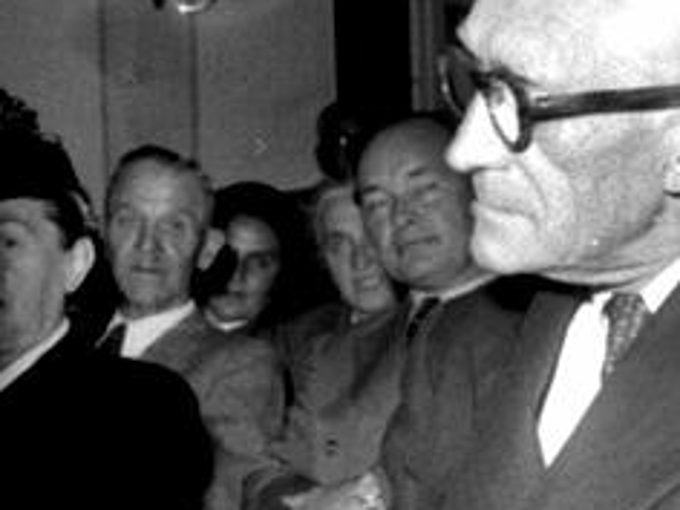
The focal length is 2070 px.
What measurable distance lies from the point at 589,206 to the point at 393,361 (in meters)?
2.14

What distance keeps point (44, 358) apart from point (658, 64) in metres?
1.69

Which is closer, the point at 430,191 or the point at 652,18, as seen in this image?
the point at 652,18

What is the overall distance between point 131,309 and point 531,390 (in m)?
3.22

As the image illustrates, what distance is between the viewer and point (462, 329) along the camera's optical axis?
2575 mm

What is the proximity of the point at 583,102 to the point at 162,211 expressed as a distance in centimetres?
341

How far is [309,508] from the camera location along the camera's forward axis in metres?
3.65

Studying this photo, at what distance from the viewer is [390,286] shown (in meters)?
5.38

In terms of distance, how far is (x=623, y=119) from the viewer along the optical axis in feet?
7.57

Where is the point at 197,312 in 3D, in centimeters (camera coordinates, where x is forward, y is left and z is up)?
(561, 38, -16)

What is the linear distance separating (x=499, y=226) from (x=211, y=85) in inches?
302

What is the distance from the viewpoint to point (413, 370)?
2.59 m

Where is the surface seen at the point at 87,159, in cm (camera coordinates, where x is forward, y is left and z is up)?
(952, 113, 43)

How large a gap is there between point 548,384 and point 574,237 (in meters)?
0.20

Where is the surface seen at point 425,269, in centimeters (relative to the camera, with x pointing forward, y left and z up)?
(469, -19, -3)

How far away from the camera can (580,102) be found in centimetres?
232

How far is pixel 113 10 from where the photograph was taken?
9.66 metres

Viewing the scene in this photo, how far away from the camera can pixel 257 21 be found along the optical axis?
10200 mm

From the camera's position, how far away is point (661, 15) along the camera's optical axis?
2304 millimetres
